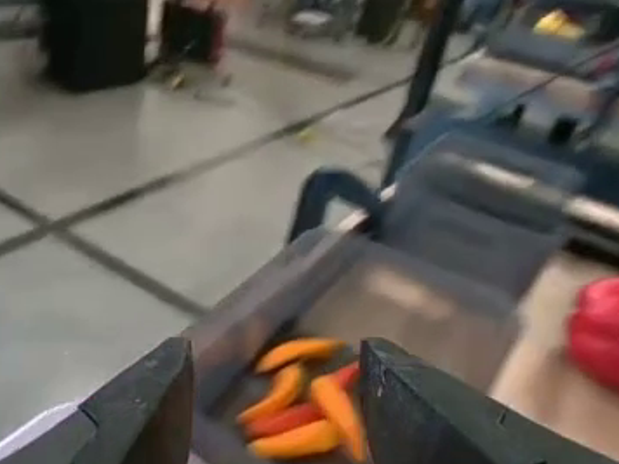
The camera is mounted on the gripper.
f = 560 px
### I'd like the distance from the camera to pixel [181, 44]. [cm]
407.2 cm

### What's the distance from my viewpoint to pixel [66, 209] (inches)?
83.3 in

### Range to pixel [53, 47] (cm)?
332.9 cm

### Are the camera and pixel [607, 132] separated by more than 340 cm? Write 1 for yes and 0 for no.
0

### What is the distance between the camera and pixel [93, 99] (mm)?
3239 mm

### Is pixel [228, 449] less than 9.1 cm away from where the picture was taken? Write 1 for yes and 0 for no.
0

